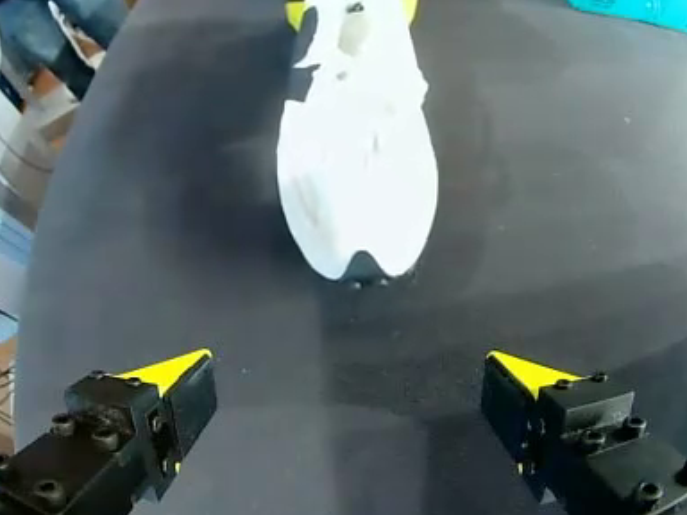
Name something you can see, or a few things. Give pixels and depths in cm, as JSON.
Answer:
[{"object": "shoe", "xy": [358, 140], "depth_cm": 20.5}]

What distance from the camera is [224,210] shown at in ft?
0.909

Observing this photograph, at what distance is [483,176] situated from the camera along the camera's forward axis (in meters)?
0.267

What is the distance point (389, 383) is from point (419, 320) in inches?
1.74

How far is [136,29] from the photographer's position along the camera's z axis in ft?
1.325

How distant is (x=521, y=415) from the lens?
8.5 cm

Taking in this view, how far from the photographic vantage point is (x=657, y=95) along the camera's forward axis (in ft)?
0.934

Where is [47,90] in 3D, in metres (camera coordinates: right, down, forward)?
(-1.666, -0.877, 1.455)

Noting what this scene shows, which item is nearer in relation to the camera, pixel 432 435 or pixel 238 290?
pixel 432 435

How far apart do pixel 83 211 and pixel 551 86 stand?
466 millimetres

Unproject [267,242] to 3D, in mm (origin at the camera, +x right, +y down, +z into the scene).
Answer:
(-54, -10, 264)

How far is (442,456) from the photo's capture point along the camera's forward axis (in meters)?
0.202

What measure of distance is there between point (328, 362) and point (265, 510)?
110 millimetres

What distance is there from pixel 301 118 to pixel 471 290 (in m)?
0.156

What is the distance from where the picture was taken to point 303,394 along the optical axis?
225 millimetres

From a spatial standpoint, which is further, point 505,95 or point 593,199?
point 505,95

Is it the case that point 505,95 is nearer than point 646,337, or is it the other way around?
point 646,337

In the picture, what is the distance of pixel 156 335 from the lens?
0.245 m
